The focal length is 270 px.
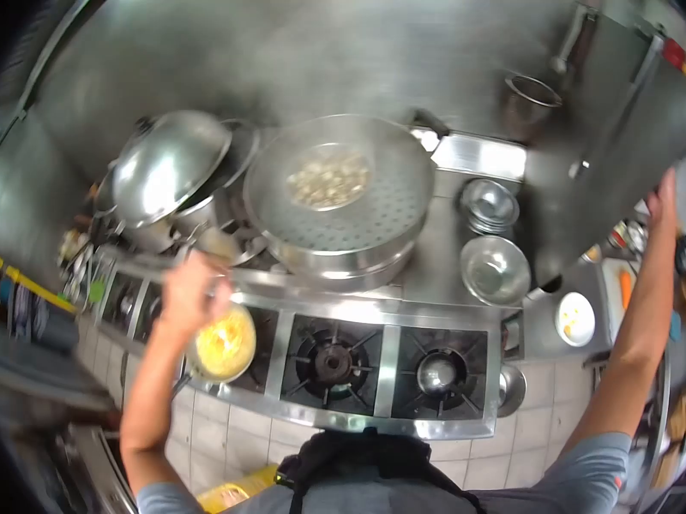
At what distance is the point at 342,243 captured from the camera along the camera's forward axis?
1.880 feet

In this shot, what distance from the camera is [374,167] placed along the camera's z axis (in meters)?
0.604

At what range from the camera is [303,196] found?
57.5cm

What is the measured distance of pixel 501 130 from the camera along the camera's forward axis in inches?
22.87

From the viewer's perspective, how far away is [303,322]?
854 mm

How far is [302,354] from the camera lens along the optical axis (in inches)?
31.61

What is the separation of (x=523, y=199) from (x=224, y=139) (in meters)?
0.881

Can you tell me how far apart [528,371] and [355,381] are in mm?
1136

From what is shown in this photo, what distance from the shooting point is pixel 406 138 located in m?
0.555

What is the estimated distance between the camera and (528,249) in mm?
676

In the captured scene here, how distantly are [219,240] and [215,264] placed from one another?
370mm

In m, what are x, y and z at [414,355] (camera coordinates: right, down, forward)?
(0.219, 0.308, 0.758)

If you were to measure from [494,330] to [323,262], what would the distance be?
0.606 metres

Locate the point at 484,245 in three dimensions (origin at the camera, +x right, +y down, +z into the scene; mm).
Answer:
(394, -31, 661)

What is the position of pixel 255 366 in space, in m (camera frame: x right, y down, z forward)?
(-0.298, 0.365, 0.798)

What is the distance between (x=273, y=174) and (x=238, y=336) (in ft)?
1.705

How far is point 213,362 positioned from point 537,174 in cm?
118.1

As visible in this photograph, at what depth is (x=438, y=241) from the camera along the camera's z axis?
0.781 meters
